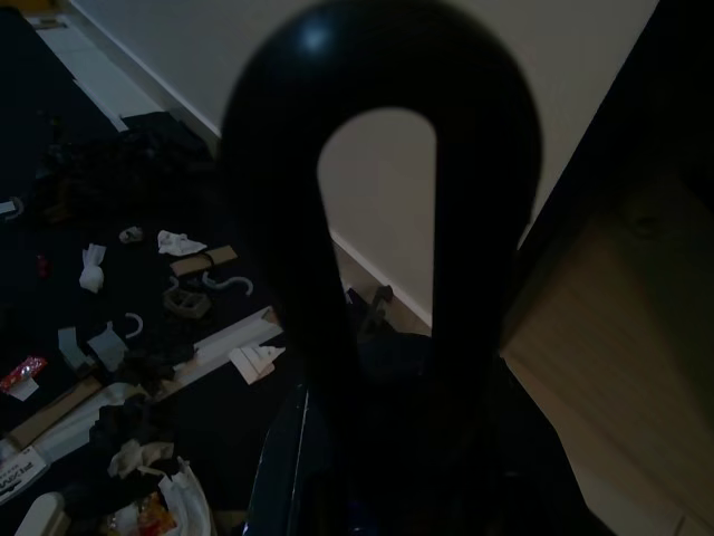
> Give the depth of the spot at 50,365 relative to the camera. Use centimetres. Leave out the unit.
62.8
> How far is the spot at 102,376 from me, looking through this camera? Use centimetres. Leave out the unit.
62.8
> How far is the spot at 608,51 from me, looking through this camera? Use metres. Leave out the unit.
0.409
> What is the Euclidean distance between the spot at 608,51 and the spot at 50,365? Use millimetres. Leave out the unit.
768
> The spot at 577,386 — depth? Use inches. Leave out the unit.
31.3
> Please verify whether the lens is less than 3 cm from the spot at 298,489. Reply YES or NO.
NO
